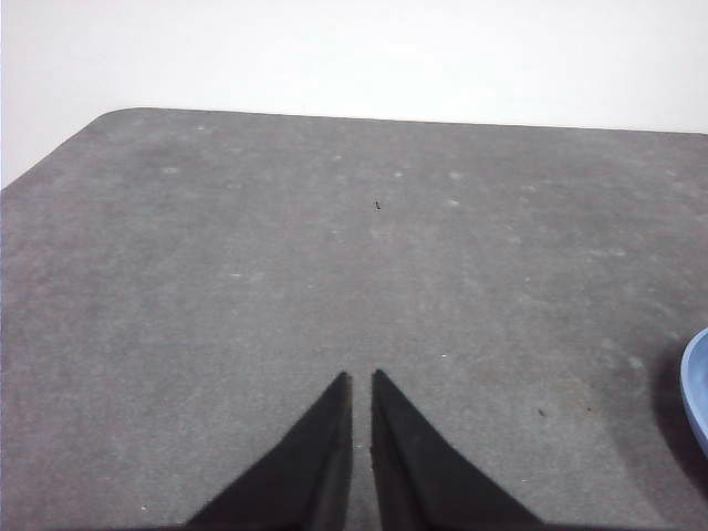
What's farther from the viewpoint: the spot at 217,41 or the spot at 688,281? spot at 217,41
Can you tell if the spot at 575,68 is more than 30 centimeters away from the camera? Yep
Which is further off, the spot at 365,352 or the spot at 94,454? spot at 365,352
